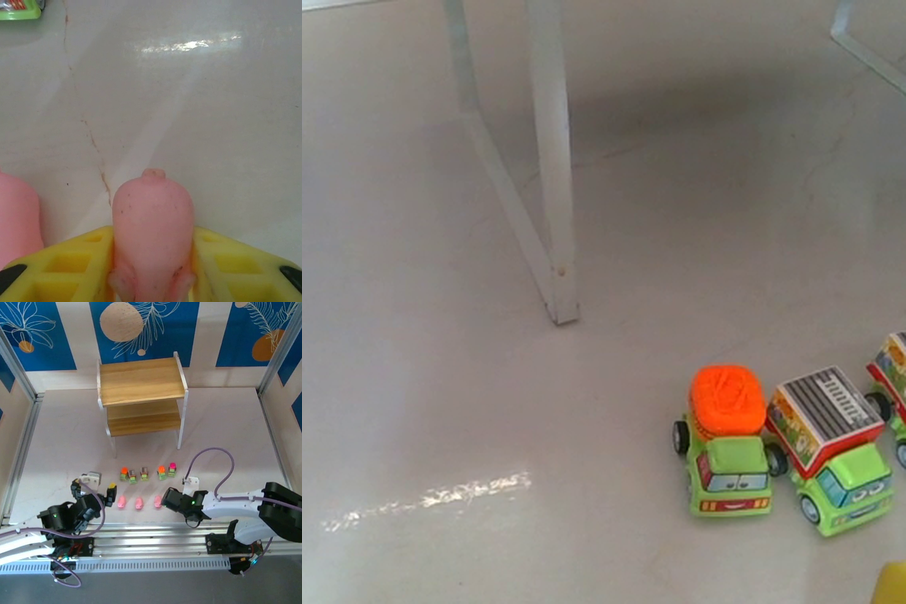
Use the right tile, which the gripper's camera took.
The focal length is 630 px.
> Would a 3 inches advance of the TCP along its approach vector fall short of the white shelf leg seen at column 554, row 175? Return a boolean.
True
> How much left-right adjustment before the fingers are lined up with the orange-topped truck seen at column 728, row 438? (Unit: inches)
Right by 2.4 inches.
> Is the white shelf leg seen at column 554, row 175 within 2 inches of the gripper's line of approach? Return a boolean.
True
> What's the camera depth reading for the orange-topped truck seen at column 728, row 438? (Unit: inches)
8.7 inches.
